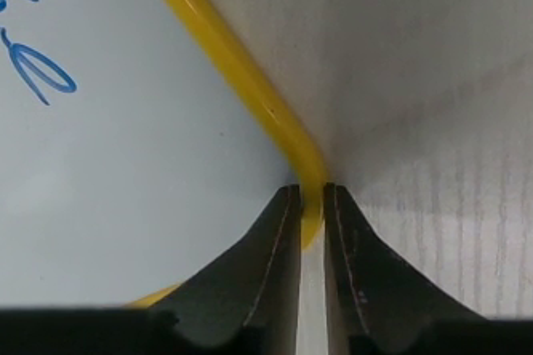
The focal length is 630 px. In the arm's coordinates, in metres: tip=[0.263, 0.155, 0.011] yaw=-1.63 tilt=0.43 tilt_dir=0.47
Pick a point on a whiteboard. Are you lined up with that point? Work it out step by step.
Whiteboard: at (42, 202)
Going straight down, the gripper lands at: (311, 200)
Error right in the image ≈ -0.078 m
Error up in the image ≈ -0.015 m
Image right, in the arm's axes = (cos(yaw), sin(yaw)) = (cos(-1.63), sin(-1.63)) = (-0.059, -0.998)
Image up, in the arm's axes = (-sin(yaw), cos(yaw)) = (0.998, -0.059)
Move = error right × image right + error up × image up = -0.078 × (-0.059, -0.998) + (-0.015) × (0.998, -0.059) = (-0.010, 0.079) m
Goal = tip + move = (0.263, 0.155) + (-0.010, 0.079) = (0.253, 0.234) m
Length of the move = √((-0.010)² + 0.079²) = 0.080 m
Lined up (within 0.02 m)? 0.080 ≥ 0.02, so no
